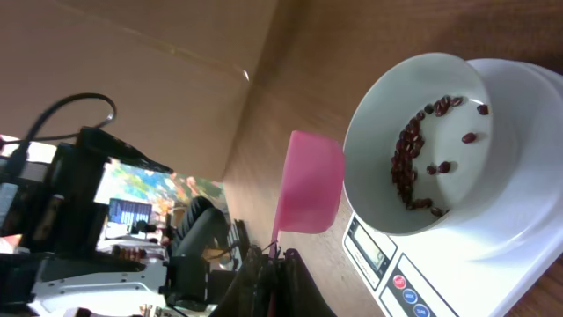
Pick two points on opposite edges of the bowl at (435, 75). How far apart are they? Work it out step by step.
Physical size ≈ 11.8 cm
Opposite edges: (409, 58), (427, 229)
Size in pixels = √((427 − 409)² + (229 − 58)²) = 172 px
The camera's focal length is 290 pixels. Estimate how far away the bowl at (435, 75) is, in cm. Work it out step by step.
Depth = focal length × physical size ÷ size in pixels = 290 × 11.8 ÷ 172 = 19.9 cm
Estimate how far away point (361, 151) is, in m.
0.244
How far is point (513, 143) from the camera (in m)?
0.161
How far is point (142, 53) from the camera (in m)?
0.857
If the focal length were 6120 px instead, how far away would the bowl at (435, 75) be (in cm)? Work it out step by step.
Depth = focal length × physical size ÷ size in pixels = 6120 × 11.8 ÷ 172 = 419.9 cm
